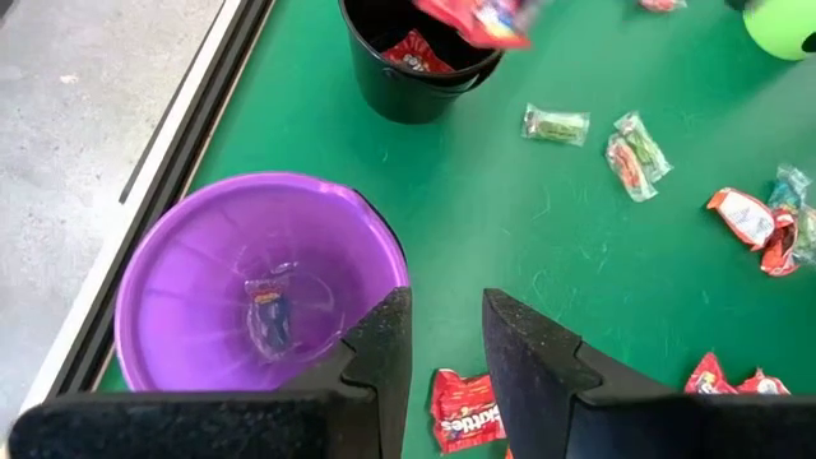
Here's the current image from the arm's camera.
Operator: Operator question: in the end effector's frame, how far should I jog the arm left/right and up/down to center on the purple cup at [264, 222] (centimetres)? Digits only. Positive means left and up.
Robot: 11.8, -4.0
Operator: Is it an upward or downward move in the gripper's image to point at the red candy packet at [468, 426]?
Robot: down
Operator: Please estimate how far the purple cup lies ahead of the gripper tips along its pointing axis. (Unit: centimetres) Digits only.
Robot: 18.9
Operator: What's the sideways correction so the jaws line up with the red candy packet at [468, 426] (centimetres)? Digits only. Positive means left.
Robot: -3.9
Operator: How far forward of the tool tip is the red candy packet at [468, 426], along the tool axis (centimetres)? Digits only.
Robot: 18.6
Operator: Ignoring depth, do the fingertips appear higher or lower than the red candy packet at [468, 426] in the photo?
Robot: higher
